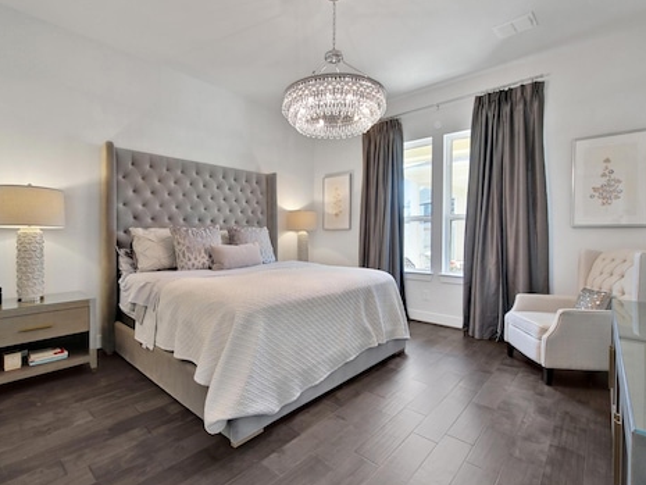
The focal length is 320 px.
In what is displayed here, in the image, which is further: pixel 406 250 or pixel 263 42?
pixel 406 250

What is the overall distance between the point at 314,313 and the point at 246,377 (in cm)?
59

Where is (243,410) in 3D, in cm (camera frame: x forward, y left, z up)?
(156, 40, -83)

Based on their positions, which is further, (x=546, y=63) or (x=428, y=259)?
(x=428, y=259)

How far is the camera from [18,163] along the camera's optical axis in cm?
244

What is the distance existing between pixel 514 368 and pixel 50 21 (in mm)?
4845

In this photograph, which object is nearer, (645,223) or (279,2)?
(279,2)

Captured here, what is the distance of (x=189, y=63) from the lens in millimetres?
3292

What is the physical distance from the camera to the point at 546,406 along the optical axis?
2.18 m

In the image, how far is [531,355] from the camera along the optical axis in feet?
8.57

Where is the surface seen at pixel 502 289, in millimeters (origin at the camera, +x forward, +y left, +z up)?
(3476, -1838, -492)

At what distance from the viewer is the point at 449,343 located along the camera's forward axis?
3.36 m

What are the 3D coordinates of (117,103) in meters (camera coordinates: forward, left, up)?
(3.02, 2.01, 1.35)

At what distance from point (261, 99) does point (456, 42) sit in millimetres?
2344

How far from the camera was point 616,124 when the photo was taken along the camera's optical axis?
3025 mm

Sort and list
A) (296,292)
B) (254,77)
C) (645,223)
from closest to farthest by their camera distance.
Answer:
(296,292), (645,223), (254,77)

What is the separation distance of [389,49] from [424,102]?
1.16 meters

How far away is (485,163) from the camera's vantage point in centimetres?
358

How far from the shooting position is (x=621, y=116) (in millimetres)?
3004

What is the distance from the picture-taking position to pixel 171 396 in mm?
2126

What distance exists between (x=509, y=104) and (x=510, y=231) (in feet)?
4.28

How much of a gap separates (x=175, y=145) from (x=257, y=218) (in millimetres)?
1315

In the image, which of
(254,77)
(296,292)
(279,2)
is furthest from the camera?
(254,77)
